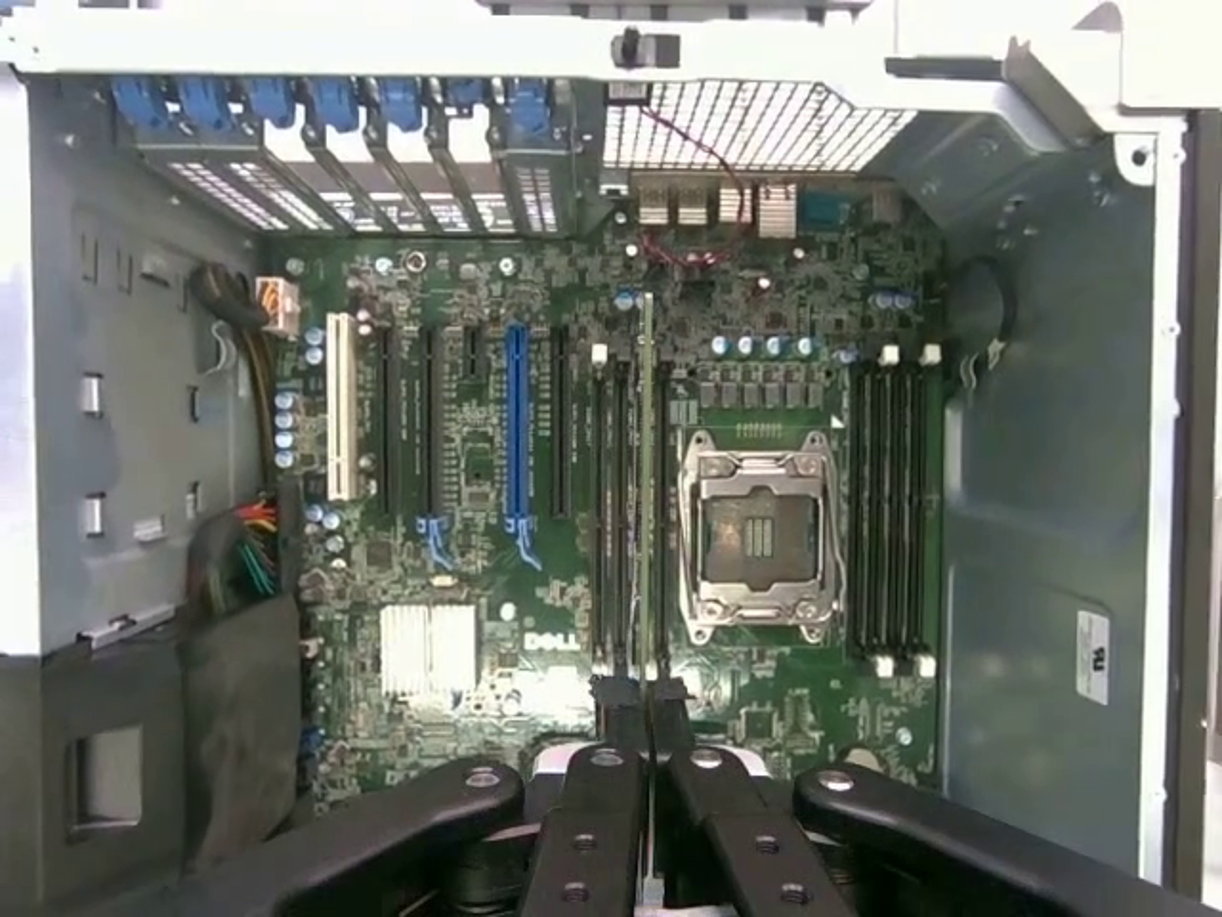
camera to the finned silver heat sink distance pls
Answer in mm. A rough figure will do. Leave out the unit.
356
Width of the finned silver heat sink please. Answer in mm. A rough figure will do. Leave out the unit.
45
